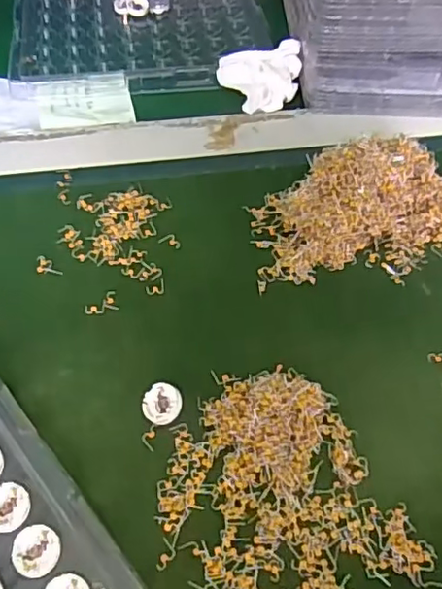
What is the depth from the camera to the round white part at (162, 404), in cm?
34.9
